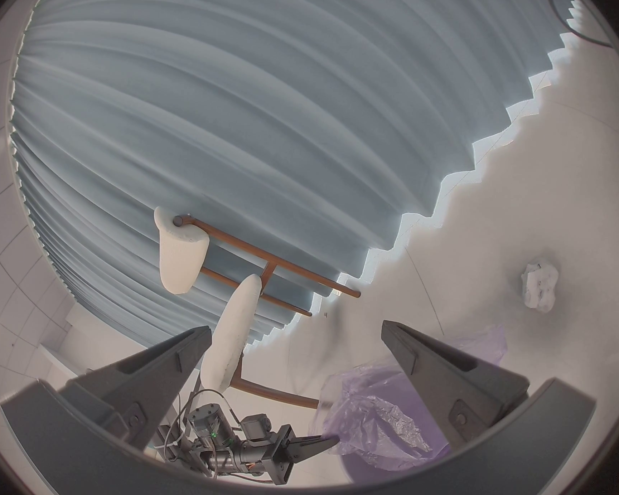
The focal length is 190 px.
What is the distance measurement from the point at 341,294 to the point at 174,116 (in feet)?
2.992

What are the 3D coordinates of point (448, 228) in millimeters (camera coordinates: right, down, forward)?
(450, -55, 519)

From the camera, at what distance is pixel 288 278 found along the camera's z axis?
2.645 ft

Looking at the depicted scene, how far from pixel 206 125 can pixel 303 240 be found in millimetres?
463

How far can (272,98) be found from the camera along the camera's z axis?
1.236ft

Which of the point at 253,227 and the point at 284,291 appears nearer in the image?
the point at 253,227

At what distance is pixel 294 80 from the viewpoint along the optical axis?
0.319m

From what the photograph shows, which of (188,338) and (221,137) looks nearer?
(188,338)

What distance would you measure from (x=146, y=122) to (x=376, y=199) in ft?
2.694

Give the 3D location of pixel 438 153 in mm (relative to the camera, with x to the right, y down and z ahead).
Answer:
(409, -289, 473)

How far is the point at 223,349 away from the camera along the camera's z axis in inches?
14.78

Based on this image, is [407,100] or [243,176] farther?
[243,176]

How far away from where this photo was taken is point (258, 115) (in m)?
0.422

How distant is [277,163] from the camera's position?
0.475 meters

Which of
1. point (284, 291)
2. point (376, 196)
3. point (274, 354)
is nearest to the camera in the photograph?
point (376, 196)

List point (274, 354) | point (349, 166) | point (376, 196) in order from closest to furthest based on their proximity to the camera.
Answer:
point (349, 166), point (376, 196), point (274, 354)

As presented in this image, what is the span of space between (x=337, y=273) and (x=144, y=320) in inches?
75.08

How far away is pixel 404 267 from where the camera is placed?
2.033 ft

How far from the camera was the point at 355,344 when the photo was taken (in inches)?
25.06

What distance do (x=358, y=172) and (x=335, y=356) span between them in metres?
0.683

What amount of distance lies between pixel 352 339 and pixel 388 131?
701mm

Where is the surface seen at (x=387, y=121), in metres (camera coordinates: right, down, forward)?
(0.218, -0.338, 0.421)

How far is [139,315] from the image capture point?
1.279 m
